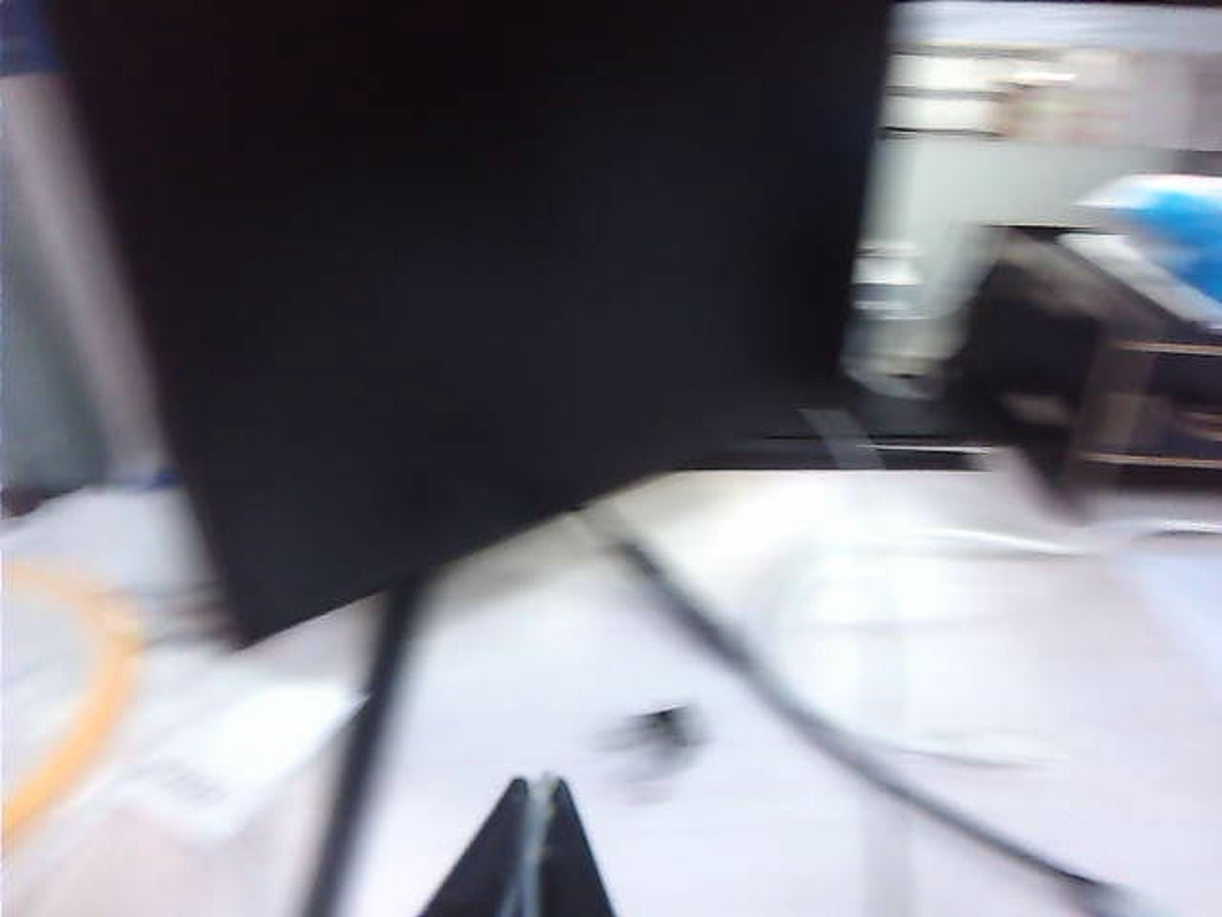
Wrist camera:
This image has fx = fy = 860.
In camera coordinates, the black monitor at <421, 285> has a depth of 11.7 inches.
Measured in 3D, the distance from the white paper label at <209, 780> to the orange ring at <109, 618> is 2.8 inches.
